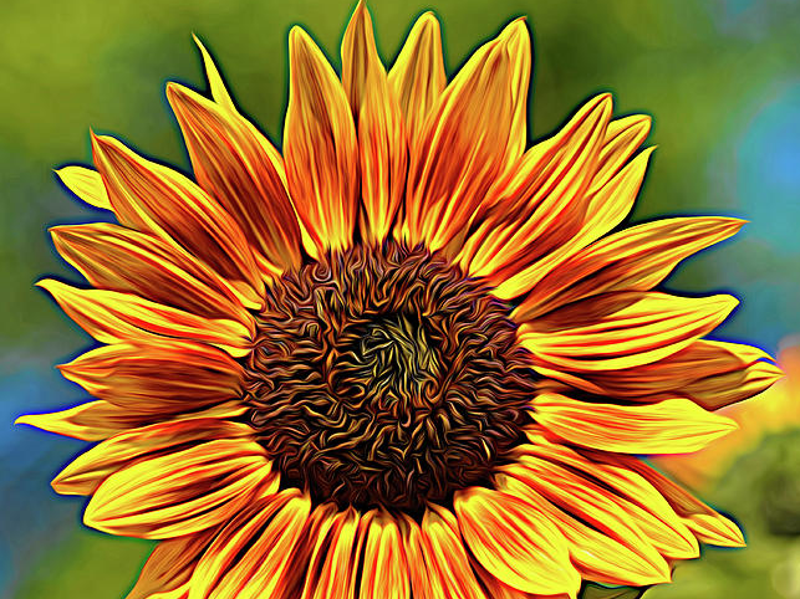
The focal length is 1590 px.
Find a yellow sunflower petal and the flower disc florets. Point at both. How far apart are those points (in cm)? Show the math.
Yellow sunflower petal: at (375, 127), depth ≈ 29.8 cm
Flower disc florets: at (385, 379), depth ≈ 29.5 cm
Offset in the image plane ≈ 4.7 cm
Depth offset = 29.8 - 29.5 = 0.3 cm
Total distance = √(offset in the image plane² + depth offset²) = √(4.7² + 0.3²) = 4.7 cm
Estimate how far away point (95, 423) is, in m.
0.28
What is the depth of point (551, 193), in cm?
29.9
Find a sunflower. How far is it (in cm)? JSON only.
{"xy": [388, 369], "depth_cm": 29.6}
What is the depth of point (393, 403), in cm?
29.3
